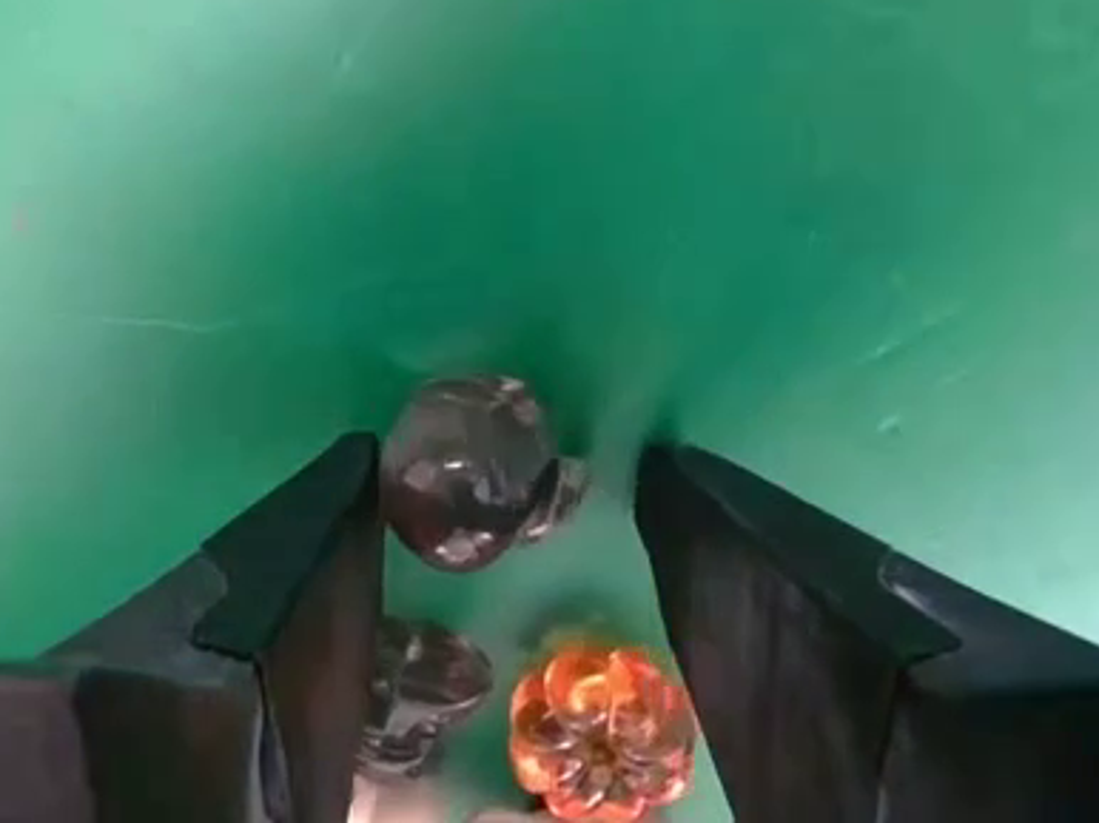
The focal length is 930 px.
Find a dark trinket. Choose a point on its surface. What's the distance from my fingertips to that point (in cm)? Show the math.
Where the fingertips would meet: pixel (515, 481), depth ≈ 11.0 cm
Dark trinket: pixel (471, 474), depth ≈ 9.2 cm
Forward = object depth − fingertip depth = 9.2 − 11.0 = -1.8 cm
Right of the fingertips ≈ -0.6 cm
Down from the fingertips ≈ -0.4 cm
Distance = √(forward² + right² + down²) = √((-1.8)² + (-0.6)² + (-0.4)²) = 1.9 cm
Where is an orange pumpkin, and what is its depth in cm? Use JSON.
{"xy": [599, 721], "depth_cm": 11.2}
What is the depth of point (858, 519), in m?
0.106
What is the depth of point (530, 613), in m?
0.113
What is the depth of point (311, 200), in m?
0.093
